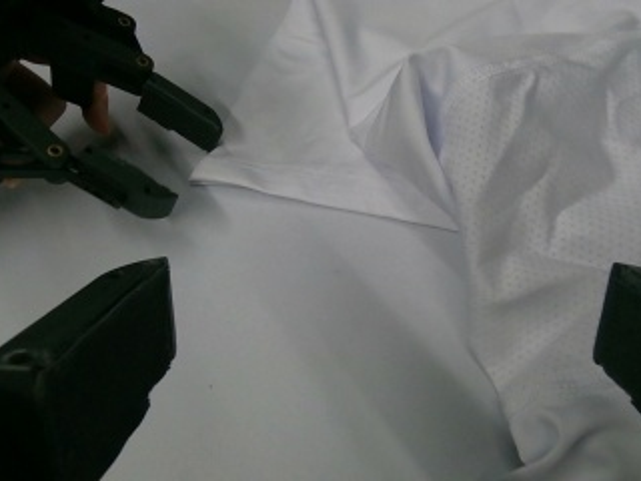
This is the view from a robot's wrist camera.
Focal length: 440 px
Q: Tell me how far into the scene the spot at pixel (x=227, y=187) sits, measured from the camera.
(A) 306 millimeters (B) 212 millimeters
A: (B)
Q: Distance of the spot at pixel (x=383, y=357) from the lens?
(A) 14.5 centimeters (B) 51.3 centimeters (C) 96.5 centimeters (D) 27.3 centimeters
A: (A)
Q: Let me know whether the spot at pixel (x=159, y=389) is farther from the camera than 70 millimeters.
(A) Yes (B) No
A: (A)
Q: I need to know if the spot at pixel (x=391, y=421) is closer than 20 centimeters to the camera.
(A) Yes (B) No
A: (A)
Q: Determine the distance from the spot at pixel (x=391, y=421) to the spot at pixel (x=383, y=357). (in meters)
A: 0.020 meters
